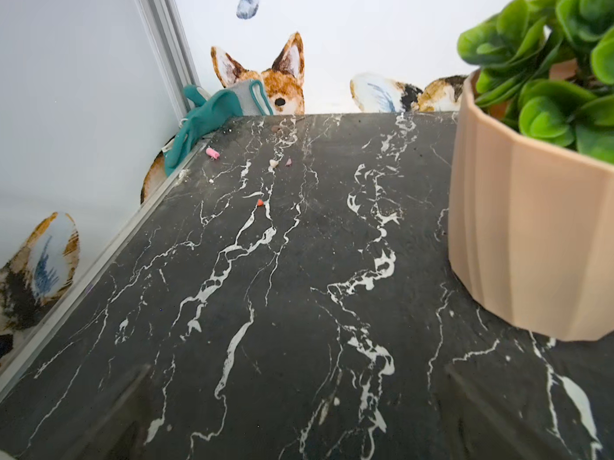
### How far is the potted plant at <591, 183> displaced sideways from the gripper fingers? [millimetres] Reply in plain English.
The side-to-side move that centers the gripper on the potted plant at <591, 183> is 107 millimetres right.

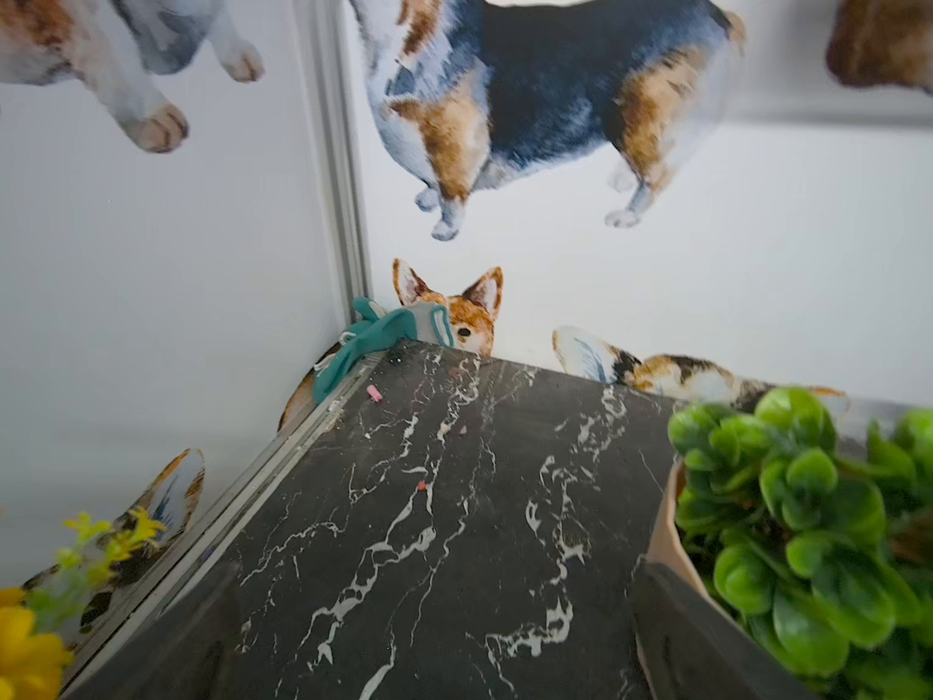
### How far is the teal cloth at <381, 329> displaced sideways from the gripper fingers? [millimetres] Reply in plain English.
The side-to-side move that centers the gripper on the teal cloth at <381, 329> is 78 millimetres left.

